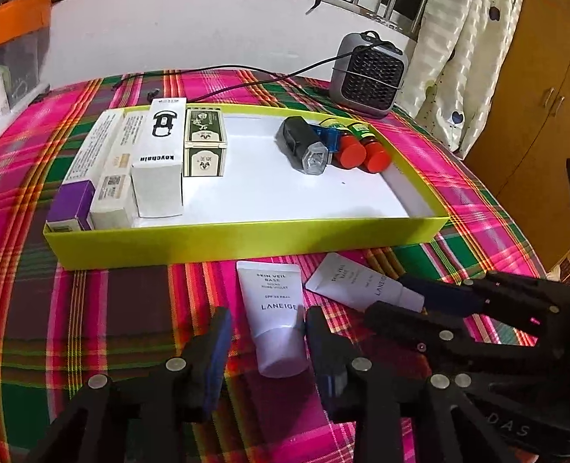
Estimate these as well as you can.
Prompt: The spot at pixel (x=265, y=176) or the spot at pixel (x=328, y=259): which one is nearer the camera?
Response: The spot at pixel (x=328, y=259)

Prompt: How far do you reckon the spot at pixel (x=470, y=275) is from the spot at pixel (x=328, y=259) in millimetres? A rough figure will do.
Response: About 151 mm

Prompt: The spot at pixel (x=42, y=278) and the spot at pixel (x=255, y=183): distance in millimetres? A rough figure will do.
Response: About 168 mm

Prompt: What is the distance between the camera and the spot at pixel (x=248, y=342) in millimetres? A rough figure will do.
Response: About 124 mm

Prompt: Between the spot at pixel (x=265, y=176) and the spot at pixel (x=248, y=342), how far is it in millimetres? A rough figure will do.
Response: About 133 mm

